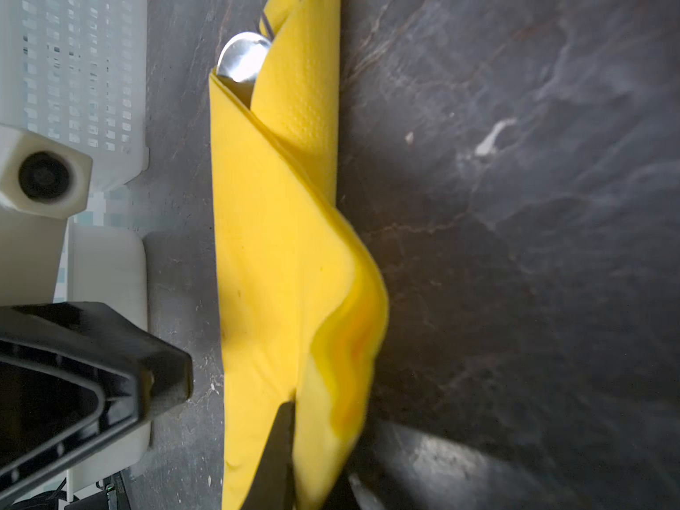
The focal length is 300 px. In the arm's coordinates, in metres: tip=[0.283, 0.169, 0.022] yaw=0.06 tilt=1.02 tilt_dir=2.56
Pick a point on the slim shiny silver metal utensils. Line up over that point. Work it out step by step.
Slim shiny silver metal utensils: pixel (243, 55)
Going straight down, the gripper lands at: (325, 412)
Gap right in the image ~ -0.027 m
Gap up in the image ~ 0.128 m
Image right, in the arm's axes = (cos(yaw), sin(yaw)) = (cos(0.06), sin(0.06)) = (0.998, 0.060)
Image up, in the arm's axes = (-sin(yaw), cos(yaw)) = (-0.060, 0.998)
Move = gap right * image right + gap up * image up = -0.027 * (0.998, 0.060) + 0.128 * (-0.060, 0.998) = (-0.035, 0.126) m
Goal = tip + move = (0.283, 0.169) + (-0.035, 0.126) = (0.248, 0.295) m
Length of the move = sqrt((-0.035)**2 + 0.126**2) = 0.131 m
Lined up before the move (within 0.02 m)? 0.131 >= 0.02, so no
